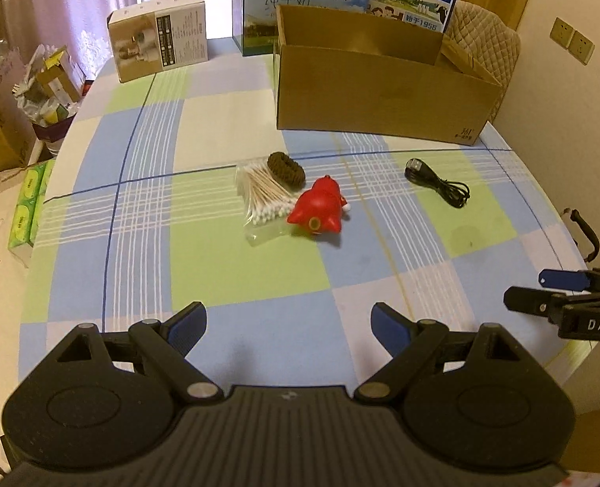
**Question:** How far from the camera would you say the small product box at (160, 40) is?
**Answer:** about 0.389 metres

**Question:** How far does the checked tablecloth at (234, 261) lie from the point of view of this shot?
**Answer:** about 0.274 metres

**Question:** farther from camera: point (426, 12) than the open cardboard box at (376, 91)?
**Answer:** yes

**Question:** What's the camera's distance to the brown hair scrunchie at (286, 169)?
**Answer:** about 0.308 metres

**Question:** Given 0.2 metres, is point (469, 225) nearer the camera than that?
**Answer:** no

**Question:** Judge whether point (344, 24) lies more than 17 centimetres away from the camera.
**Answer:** yes

